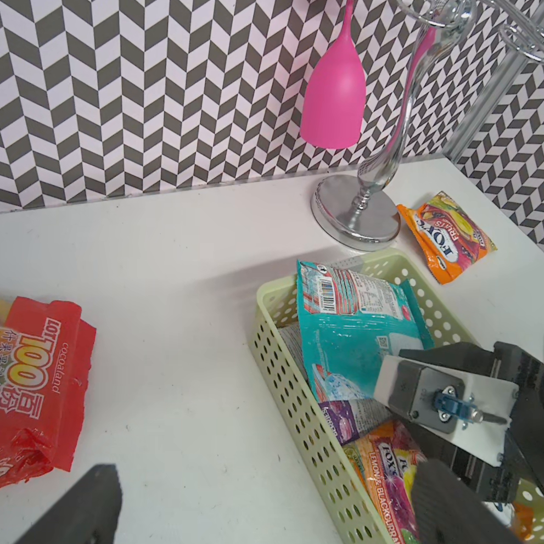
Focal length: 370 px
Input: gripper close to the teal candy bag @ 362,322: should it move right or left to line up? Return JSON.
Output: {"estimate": "right"}
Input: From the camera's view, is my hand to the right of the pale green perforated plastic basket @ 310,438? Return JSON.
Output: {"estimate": false}
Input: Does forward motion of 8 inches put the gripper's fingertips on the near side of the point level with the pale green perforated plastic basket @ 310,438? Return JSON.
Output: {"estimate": false}
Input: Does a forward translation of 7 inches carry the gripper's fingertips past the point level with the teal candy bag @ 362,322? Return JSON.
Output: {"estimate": false}
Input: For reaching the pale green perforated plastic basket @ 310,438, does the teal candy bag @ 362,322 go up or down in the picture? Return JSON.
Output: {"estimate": "down"}
